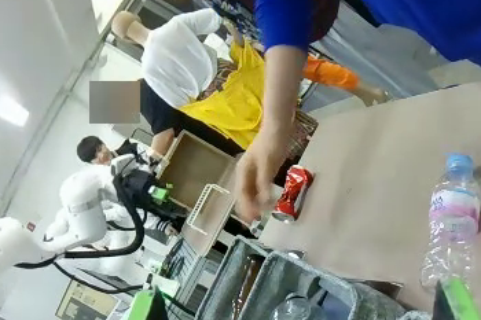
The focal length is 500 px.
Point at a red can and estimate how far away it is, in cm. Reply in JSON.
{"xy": [300, 179], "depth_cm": 107.1}
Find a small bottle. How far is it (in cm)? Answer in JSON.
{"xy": [455, 206], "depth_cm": 49.7}
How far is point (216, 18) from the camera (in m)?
2.418
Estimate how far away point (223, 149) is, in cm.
274.0
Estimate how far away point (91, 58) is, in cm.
522.8
